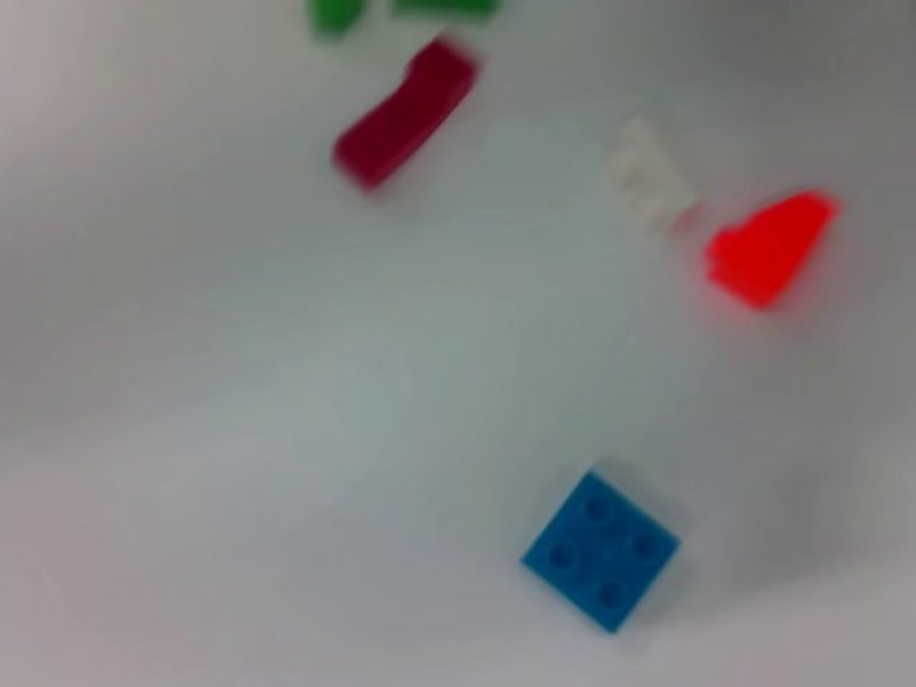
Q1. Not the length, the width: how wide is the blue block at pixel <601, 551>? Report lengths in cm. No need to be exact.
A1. The blue block at pixel <601, 551>: about 3cm.

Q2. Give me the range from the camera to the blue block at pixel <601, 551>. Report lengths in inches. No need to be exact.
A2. Depth: 9in.

